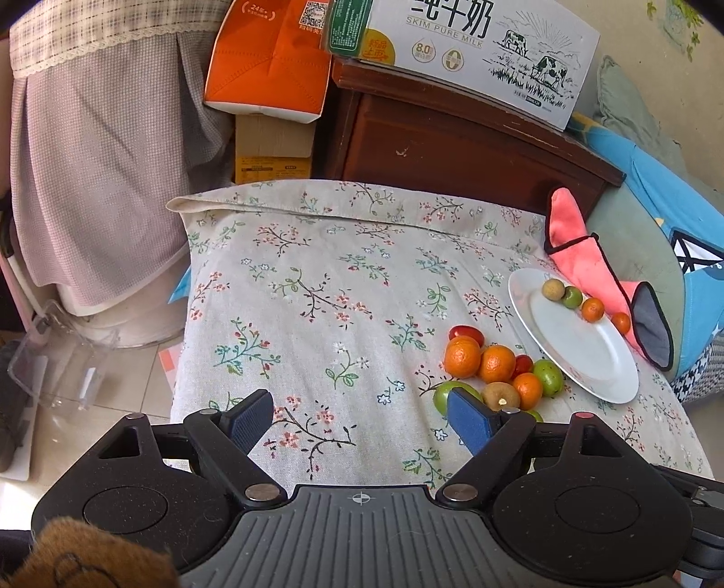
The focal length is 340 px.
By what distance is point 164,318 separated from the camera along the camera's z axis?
53.9cm

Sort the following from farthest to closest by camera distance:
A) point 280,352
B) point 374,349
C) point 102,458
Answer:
point 374,349, point 280,352, point 102,458

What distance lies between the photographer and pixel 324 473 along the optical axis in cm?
18.3

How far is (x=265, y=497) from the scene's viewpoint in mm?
58

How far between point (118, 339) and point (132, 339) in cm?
3.0

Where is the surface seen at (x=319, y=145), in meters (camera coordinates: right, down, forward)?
(-0.072, -0.275, 0.505)

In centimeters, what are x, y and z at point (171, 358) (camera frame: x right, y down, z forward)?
(-35.4, 8.5, 55.0)

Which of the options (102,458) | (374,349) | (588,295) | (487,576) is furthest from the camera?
(588,295)

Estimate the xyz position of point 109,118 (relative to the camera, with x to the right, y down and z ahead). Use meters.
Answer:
(-0.321, -0.246, 0.282)

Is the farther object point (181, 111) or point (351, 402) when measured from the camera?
point (181, 111)

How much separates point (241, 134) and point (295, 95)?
0.113 m

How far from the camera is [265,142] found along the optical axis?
17.96 inches

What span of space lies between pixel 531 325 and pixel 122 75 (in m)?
0.554

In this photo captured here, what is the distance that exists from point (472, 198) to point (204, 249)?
0.360m

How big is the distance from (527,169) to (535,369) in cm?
31.1

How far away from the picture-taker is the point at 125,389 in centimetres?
48.0

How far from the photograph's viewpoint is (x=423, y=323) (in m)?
0.293

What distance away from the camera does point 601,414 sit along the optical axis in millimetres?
260

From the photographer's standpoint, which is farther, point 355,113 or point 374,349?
point 355,113

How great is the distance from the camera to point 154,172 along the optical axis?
368mm

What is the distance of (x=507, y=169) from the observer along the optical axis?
0.415 m

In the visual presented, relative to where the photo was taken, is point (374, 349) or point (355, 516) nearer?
point (355, 516)

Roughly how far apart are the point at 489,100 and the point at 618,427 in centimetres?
41.9
